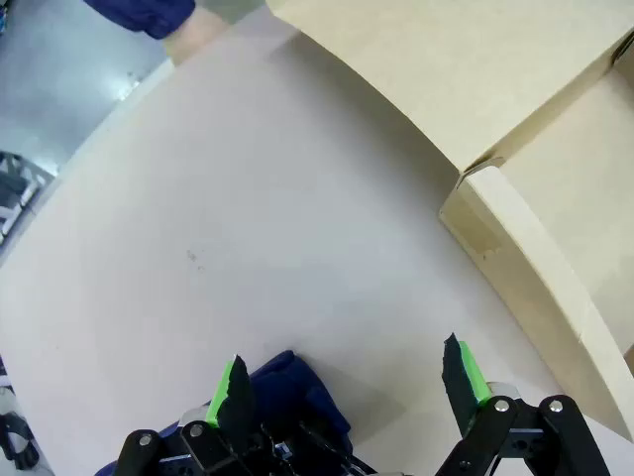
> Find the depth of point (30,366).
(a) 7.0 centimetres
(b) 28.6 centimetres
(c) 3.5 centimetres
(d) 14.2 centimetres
b
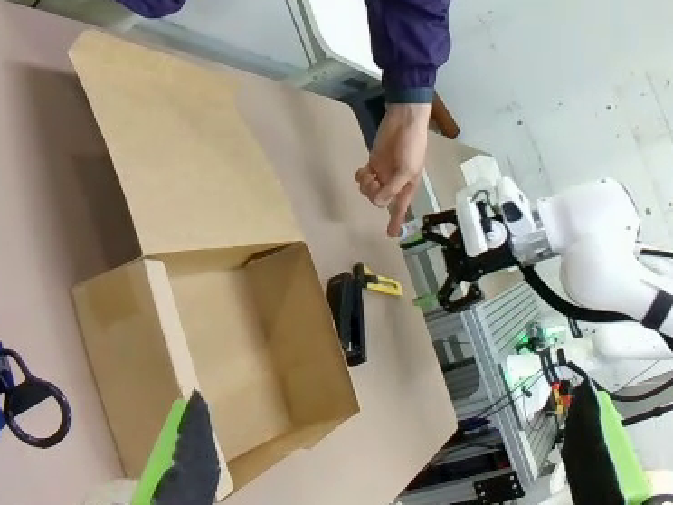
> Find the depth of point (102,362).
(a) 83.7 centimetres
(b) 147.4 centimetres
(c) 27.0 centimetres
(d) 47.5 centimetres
d
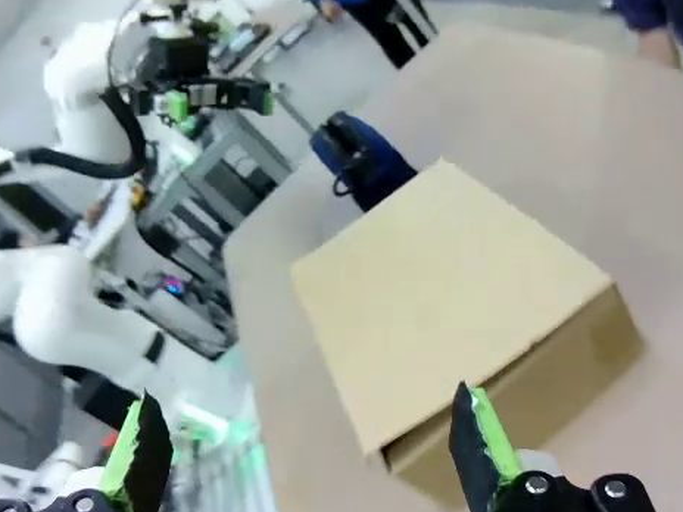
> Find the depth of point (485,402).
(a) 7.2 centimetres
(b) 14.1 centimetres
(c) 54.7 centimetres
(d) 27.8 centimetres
b
